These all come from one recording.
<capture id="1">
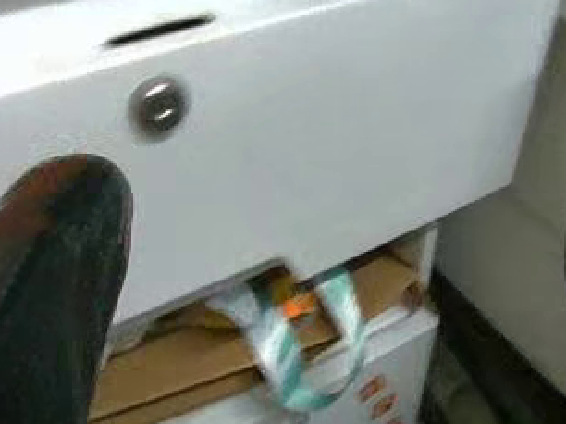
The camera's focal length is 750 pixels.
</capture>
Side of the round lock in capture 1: left.
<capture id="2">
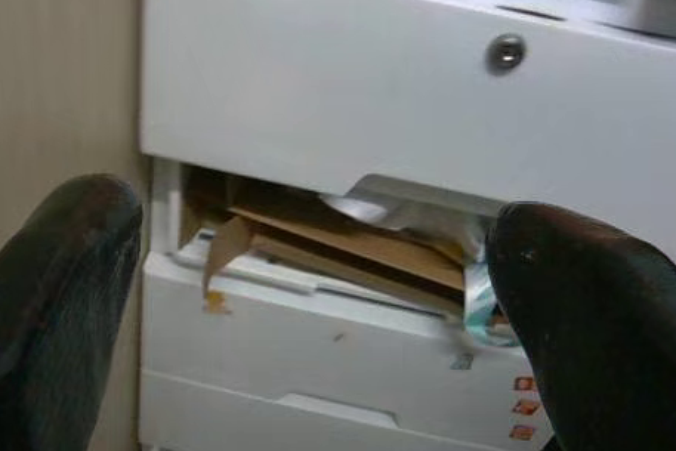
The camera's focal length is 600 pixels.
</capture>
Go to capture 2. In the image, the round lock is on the right.
